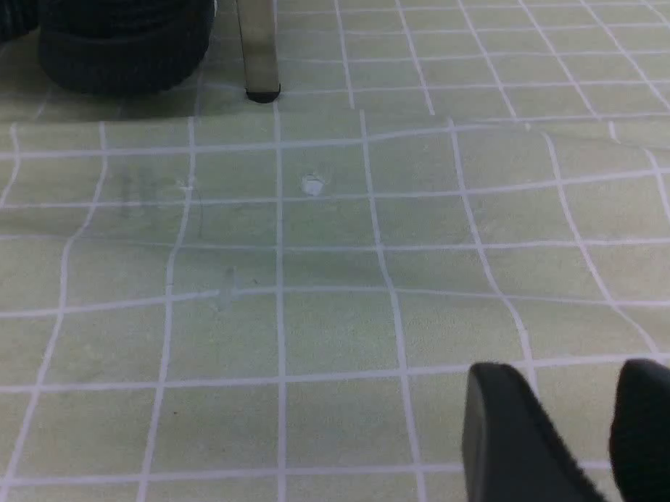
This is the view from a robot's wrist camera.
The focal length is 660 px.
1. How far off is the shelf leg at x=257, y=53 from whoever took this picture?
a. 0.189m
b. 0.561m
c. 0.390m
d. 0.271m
c. 0.390m
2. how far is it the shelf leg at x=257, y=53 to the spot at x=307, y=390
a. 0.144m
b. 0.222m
b. 0.222m
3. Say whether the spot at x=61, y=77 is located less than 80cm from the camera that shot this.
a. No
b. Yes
b. Yes
